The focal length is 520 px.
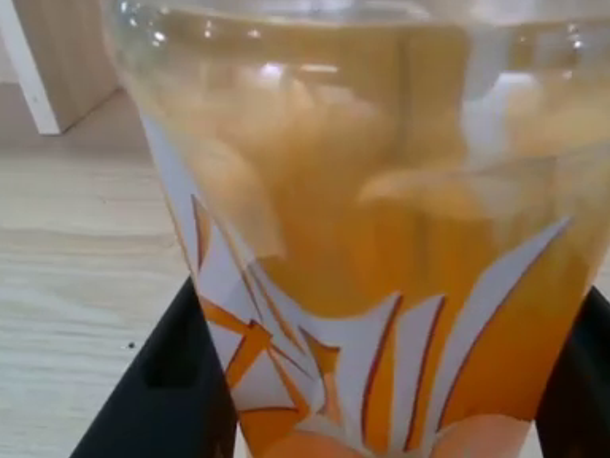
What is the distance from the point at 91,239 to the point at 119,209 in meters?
0.030

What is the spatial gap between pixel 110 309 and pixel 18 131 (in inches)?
10.05

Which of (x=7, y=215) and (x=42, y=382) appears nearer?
(x=42, y=382)

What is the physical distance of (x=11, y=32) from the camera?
1.275 ft

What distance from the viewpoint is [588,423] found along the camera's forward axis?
0.244ft

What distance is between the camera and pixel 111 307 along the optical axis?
0.838 feet

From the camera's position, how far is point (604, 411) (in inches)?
2.81

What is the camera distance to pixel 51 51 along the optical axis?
41.8 centimetres

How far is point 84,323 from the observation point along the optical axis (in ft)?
0.814

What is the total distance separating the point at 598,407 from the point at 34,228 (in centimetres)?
32.0

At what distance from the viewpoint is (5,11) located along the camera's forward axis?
15.00 inches

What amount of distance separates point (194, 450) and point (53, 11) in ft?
1.439

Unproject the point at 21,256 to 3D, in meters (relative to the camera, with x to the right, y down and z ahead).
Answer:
(-0.156, 0.016, 0.295)

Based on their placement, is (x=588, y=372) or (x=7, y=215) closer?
(x=588, y=372)

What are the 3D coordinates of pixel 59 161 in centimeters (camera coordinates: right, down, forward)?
(-17.5, -4.8, 38.3)

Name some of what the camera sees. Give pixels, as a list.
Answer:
- orange bottle (391, 252)

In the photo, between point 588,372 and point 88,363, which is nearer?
point 588,372

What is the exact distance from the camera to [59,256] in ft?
0.957
